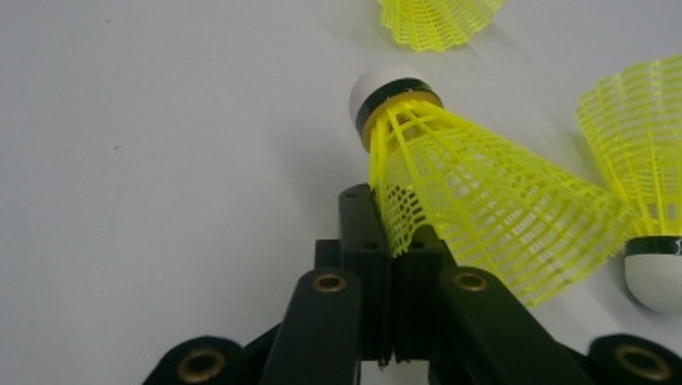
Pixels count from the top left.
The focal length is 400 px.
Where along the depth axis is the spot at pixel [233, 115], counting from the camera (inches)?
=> The spot at pixel [233, 115] sits about 6.4 in away.
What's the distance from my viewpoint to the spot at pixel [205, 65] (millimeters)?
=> Roughly 176 mm.
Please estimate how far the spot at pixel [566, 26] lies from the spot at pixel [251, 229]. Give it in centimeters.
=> Somewhere around 20.7 cm.
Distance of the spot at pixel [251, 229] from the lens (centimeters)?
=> It's 14.0 cm away.
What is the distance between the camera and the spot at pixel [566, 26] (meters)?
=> It's 0.223 m away.
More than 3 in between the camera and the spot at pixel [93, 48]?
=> yes
